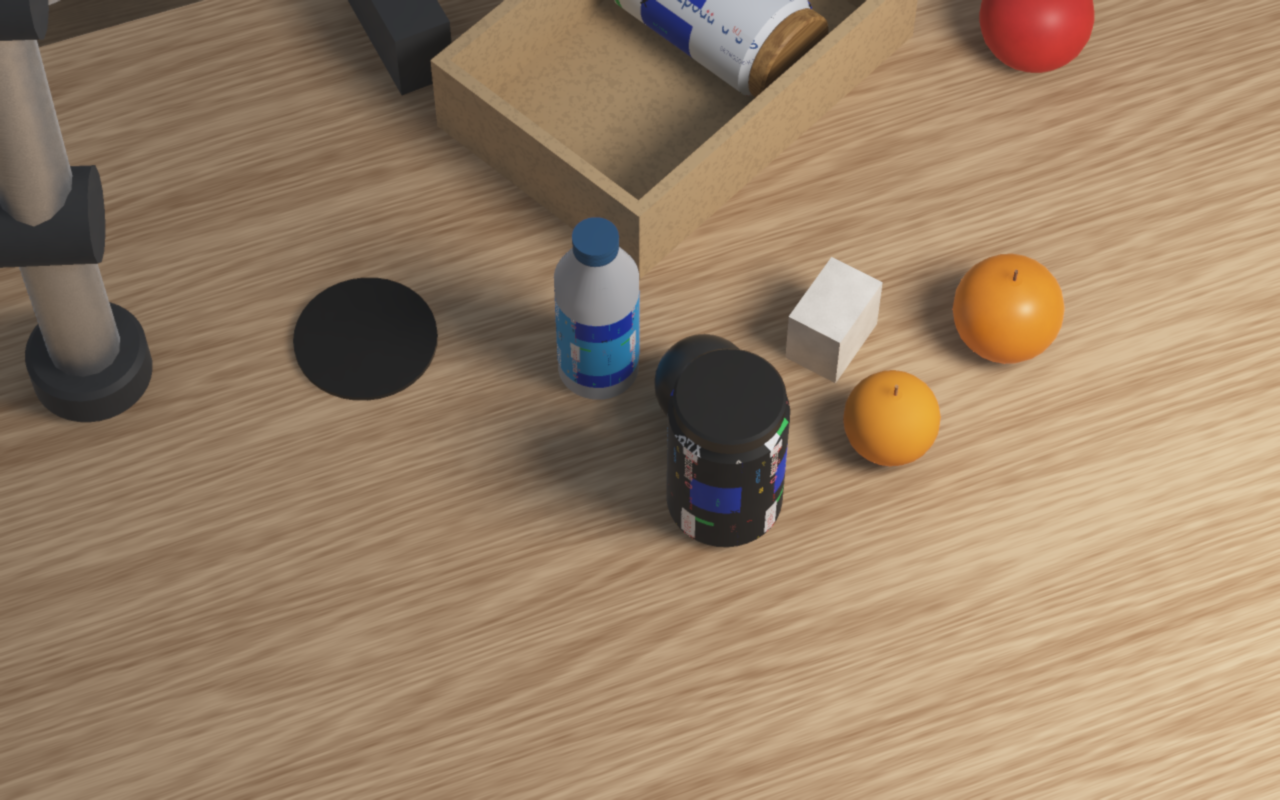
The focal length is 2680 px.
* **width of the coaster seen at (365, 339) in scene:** 0.3 feet
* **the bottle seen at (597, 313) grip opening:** 0.2 feet
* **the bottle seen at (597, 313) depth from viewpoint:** 5.7 feet
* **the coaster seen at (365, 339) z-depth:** 6.1 feet
